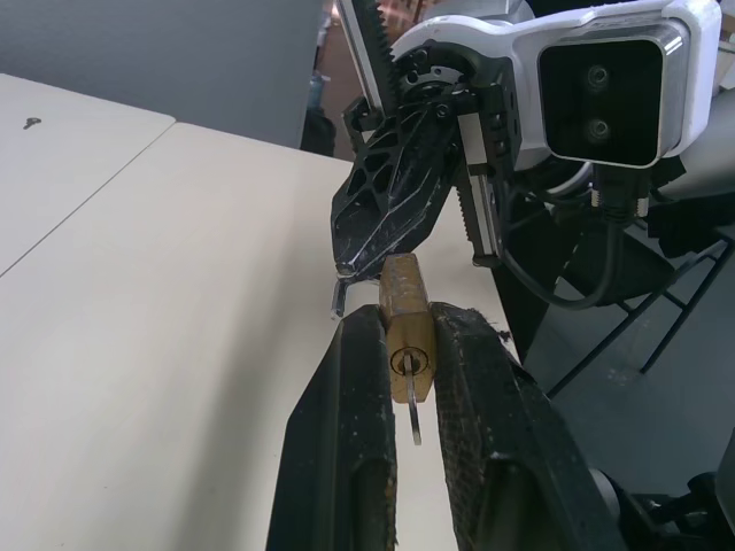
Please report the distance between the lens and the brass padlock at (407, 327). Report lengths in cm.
9.3 centimetres

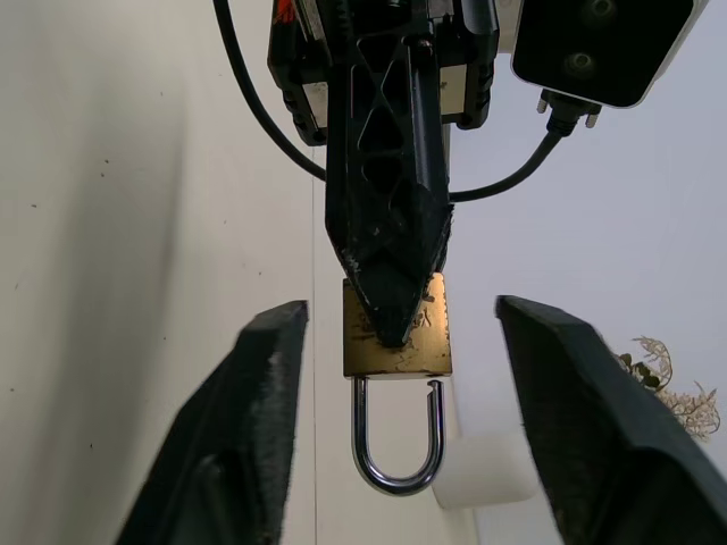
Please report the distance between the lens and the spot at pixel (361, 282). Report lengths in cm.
9.8 centimetres

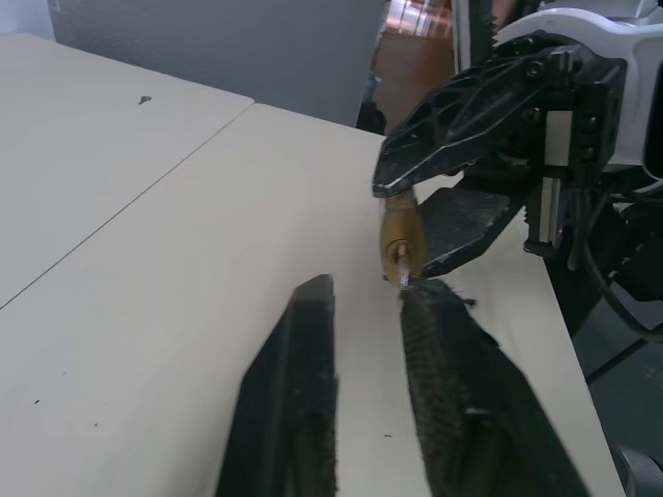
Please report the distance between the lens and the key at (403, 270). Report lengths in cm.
10.7 centimetres

